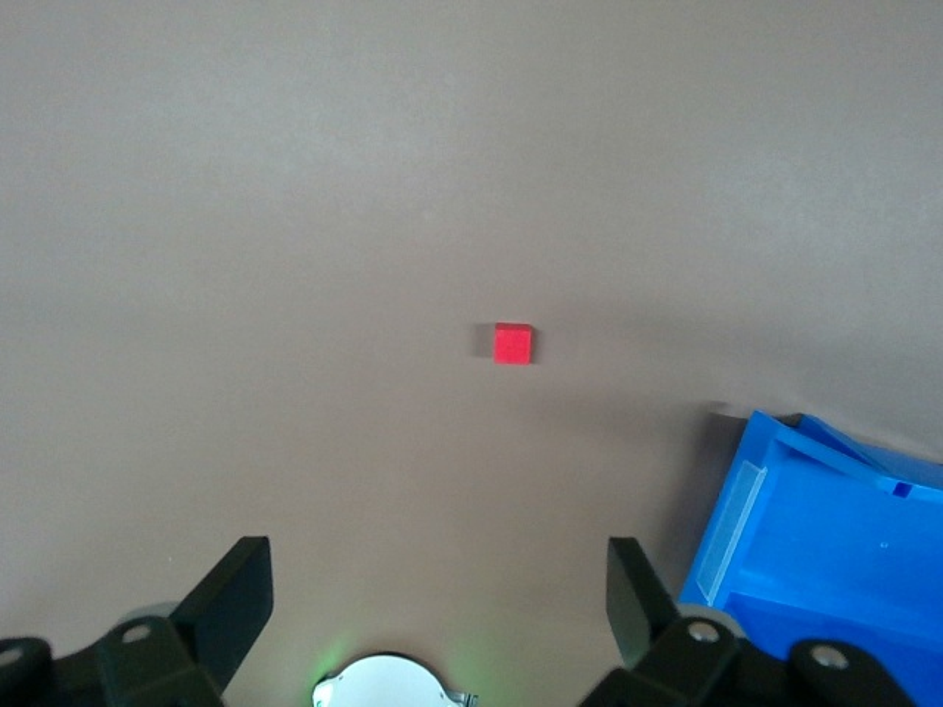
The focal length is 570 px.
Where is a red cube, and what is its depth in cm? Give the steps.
Pixel: (512, 338)
Edge pixels: (513, 324), (513, 364)
Apparent size = 364 - 324 = 40 px
Actual size ≈ 3.9 cm
Depth = focal length * actual size / apparent size = 570 * 3.9 / 40 = 55.6 cm
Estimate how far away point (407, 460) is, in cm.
63.0
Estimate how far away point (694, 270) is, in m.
0.56
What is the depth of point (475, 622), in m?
0.67
